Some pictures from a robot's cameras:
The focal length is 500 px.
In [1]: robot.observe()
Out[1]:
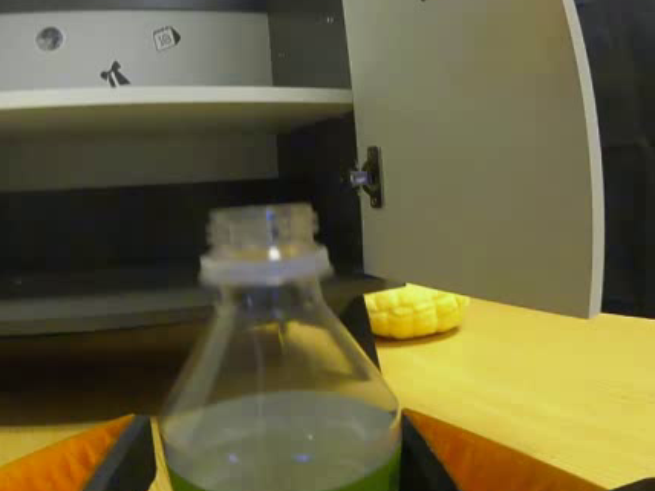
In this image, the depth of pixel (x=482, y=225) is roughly 34 cm.
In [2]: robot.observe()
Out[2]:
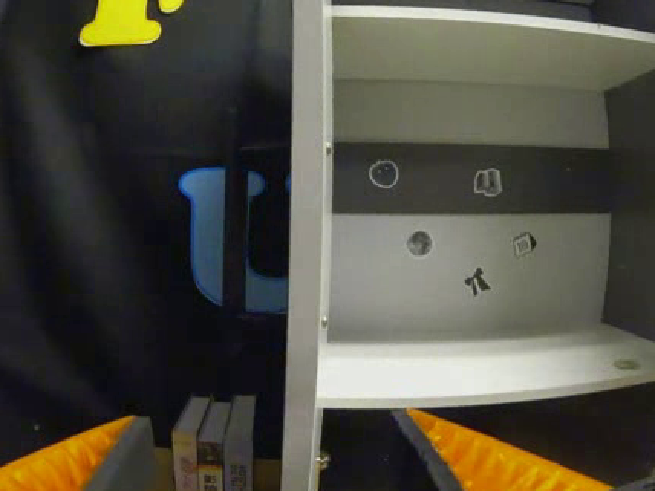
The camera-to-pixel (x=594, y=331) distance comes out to 72 cm.
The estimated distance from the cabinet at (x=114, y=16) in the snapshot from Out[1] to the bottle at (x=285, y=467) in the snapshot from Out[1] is 71 cm.
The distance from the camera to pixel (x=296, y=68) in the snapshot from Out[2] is 21 cm.
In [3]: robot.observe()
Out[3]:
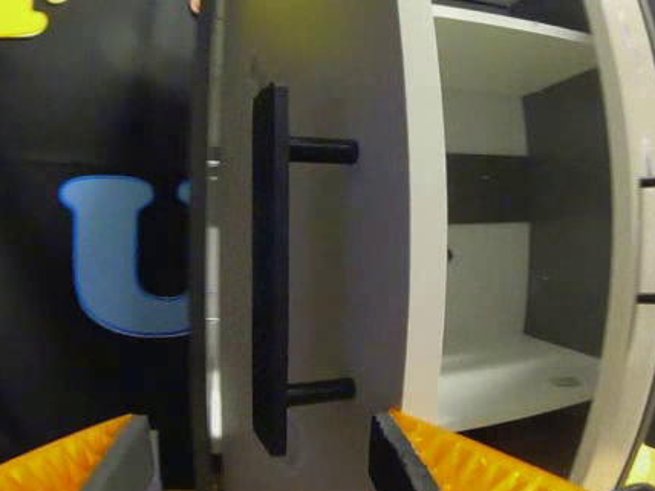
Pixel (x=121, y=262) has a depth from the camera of 78 cm.
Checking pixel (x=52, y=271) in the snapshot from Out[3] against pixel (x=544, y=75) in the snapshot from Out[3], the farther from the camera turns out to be pixel (x=52, y=271) in the snapshot from Out[3].
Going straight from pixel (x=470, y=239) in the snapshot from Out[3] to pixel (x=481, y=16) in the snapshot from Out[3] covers 40 cm.
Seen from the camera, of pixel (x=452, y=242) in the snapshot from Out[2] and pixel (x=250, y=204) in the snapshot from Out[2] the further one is pixel (x=250, y=204) in the snapshot from Out[2].
